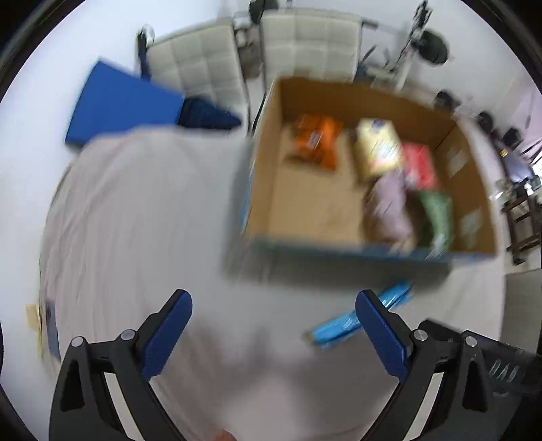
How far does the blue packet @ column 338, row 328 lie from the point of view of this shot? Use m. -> 0.235 meters.
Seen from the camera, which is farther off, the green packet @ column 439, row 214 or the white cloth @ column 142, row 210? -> The white cloth.
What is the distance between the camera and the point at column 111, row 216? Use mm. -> 309 millimeters.
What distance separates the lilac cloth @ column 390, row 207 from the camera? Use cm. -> 24.6 centimeters.
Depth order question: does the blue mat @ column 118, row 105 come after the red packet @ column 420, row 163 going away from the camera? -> Yes.
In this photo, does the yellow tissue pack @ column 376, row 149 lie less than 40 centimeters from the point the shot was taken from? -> Yes.
